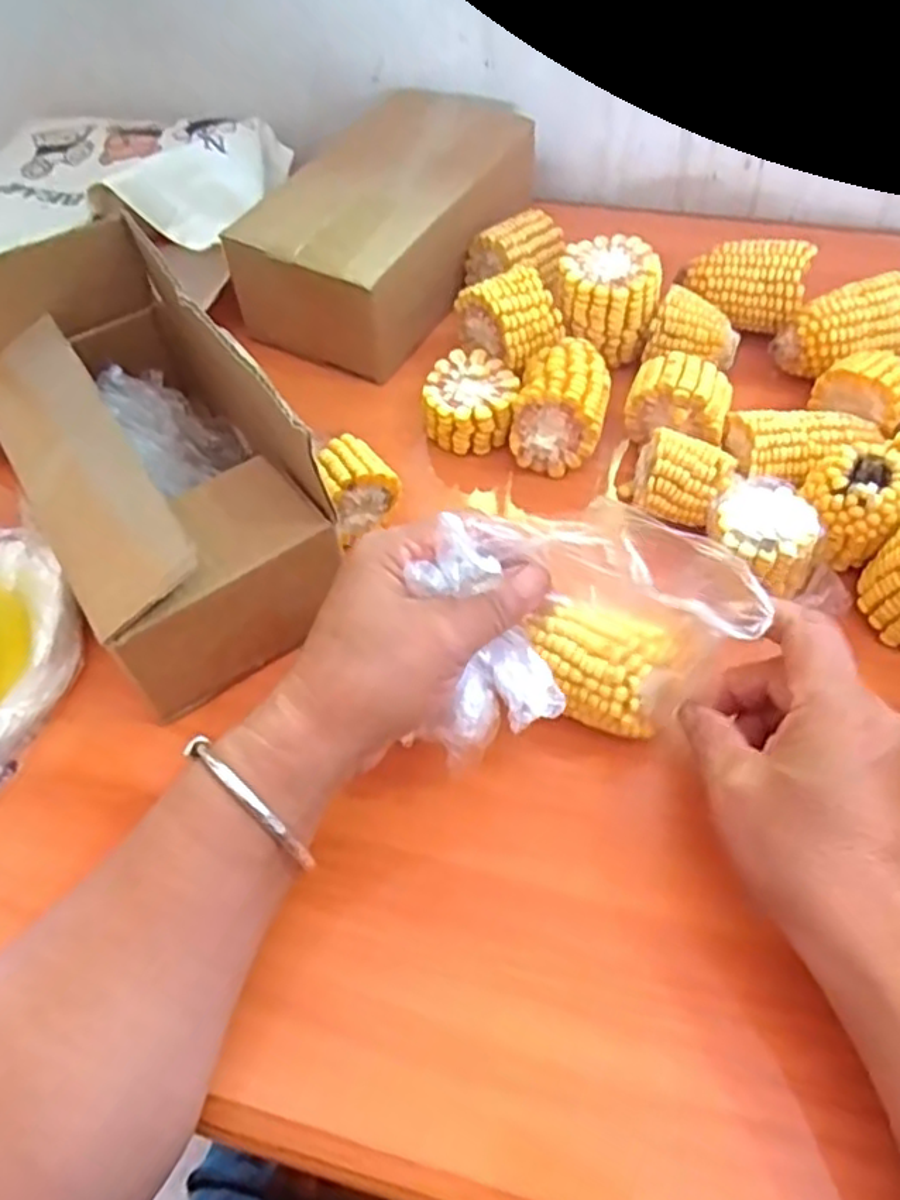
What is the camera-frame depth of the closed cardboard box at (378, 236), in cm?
55.2
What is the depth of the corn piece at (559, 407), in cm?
45.9
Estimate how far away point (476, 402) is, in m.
0.475
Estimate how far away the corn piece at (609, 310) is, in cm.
49.4
